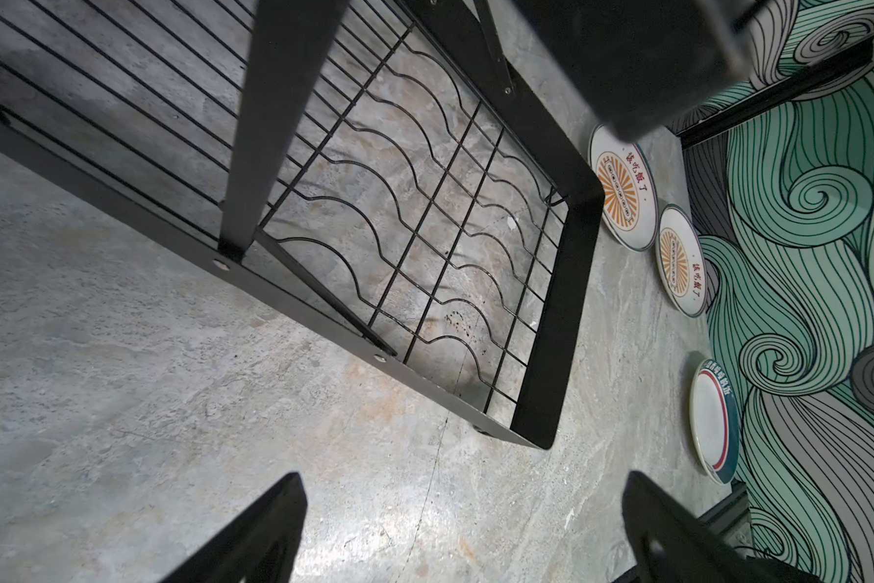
The gripper must shift which way to line up with the dish rack seen at (403,216), left or right? Use a full sentence.
Answer: For alignment with the dish rack seen at (403,216), the direction of travel is left.
What's the forward offset of the dish rack seen at (403,216) from the fingertips along the tool axis? Use mm. A rough figure will do. Use a full sentence.
Answer: The forward distance from the fingertips along the gripper's axis to the dish rack seen at (403,216) is 222 mm.
